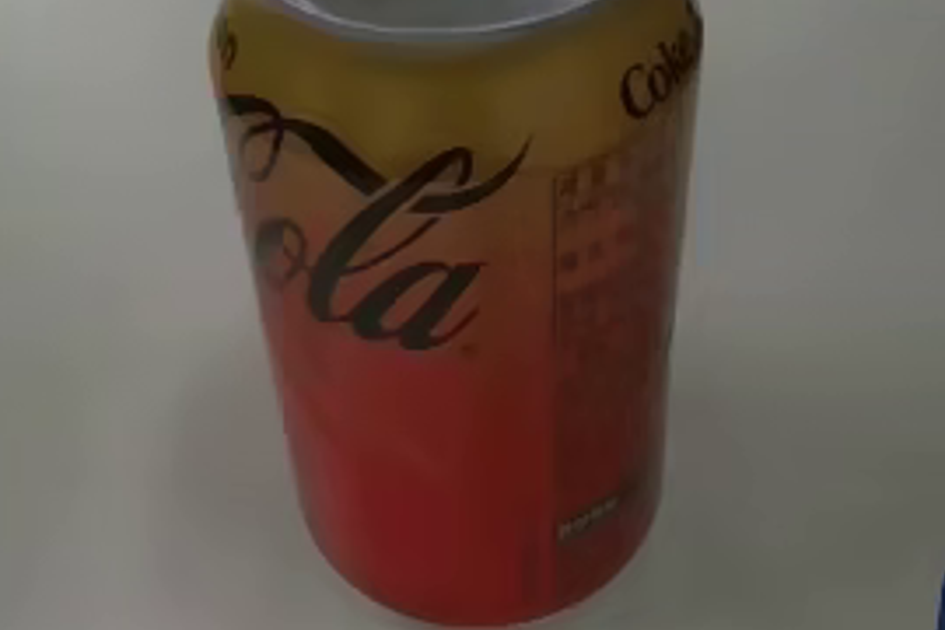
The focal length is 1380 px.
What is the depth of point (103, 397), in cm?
27.9
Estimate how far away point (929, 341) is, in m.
0.28
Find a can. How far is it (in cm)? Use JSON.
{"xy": [474, 225], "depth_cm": 16.9}
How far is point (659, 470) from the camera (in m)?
0.24
